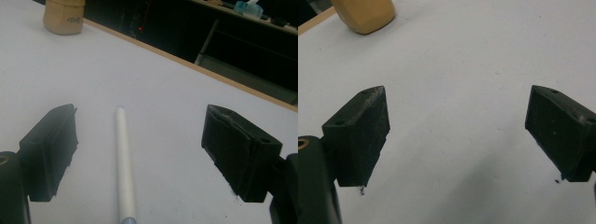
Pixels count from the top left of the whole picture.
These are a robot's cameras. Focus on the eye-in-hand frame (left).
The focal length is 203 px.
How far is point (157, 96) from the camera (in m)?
0.31
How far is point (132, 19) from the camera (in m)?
1.91
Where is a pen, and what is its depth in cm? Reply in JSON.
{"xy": [124, 163], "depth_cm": 18.3}
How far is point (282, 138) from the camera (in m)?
0.30
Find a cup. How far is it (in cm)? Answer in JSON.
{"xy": [63, 16], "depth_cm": 41.2}
